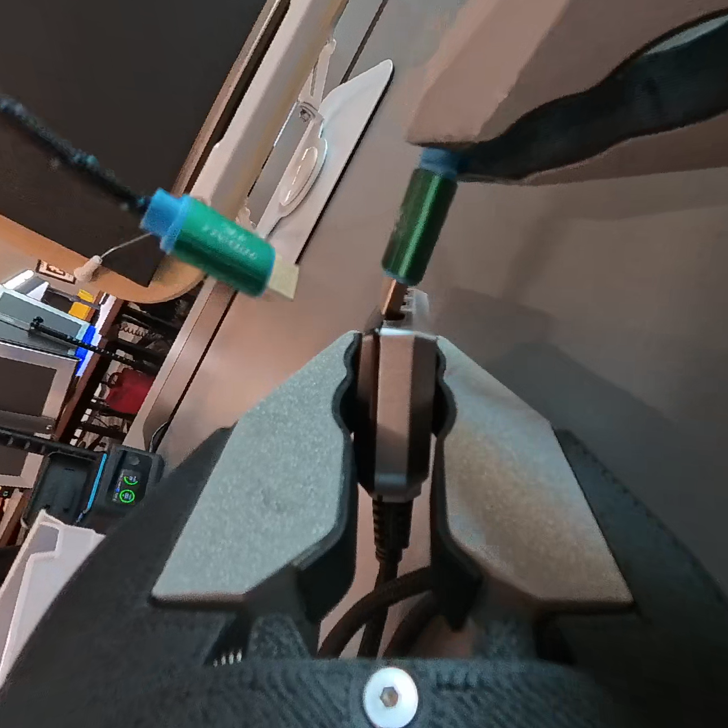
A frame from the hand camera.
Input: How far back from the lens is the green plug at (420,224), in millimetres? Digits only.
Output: 107
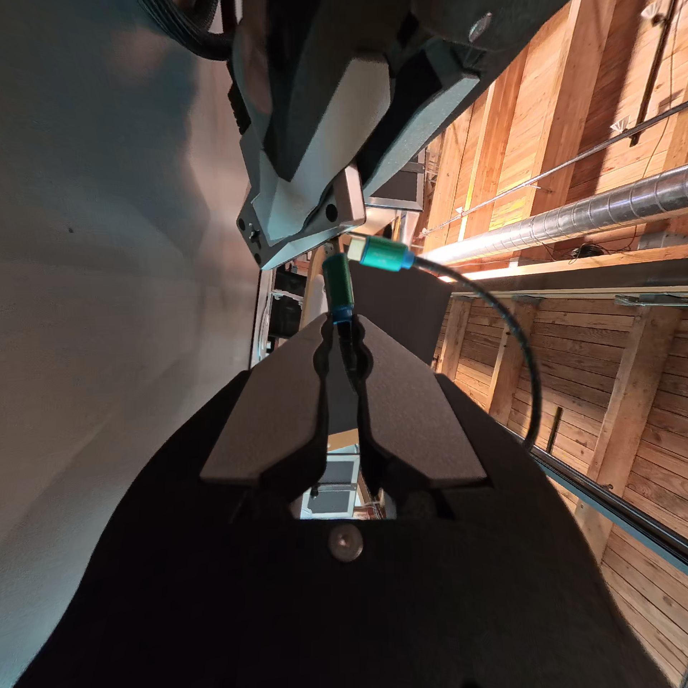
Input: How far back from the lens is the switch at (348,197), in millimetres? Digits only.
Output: 117
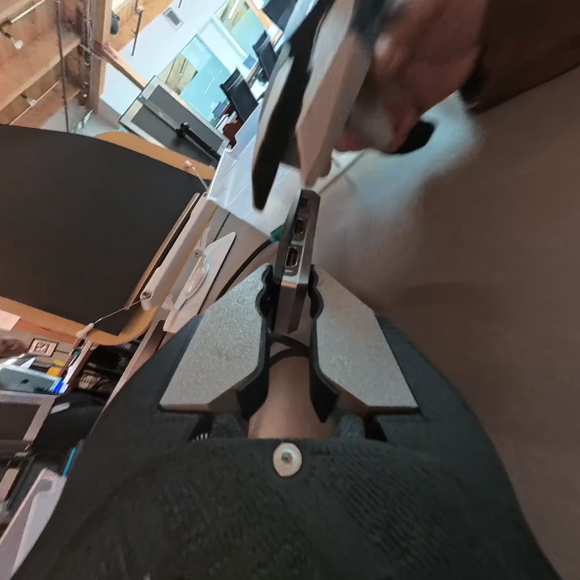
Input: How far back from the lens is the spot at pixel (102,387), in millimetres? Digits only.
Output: 2669
